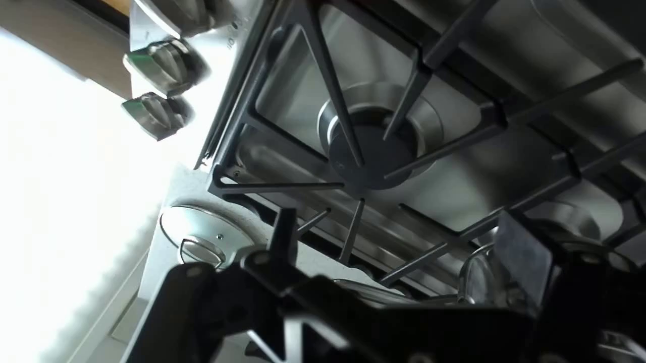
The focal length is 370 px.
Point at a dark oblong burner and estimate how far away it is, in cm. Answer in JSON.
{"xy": [389, 154], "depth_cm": 36.0}
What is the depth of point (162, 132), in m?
0.386
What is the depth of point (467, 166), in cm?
40.1
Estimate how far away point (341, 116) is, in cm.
30.3
